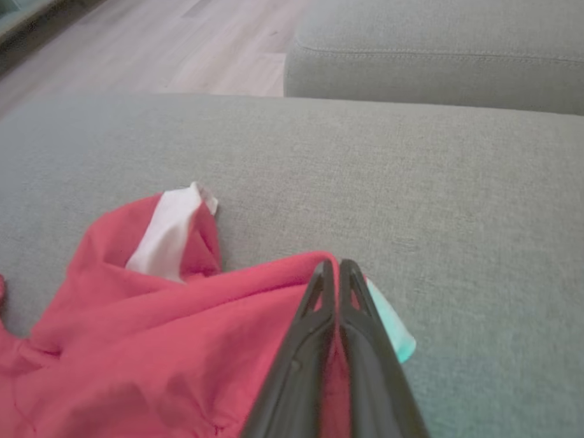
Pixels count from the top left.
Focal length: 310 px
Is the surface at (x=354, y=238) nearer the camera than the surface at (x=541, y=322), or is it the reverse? the surface at (x=541, y=322)
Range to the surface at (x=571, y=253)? roughly 15.7 cm
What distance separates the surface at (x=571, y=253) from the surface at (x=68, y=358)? roughly 27.5 cm
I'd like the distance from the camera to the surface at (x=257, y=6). roughly 148.5 cm
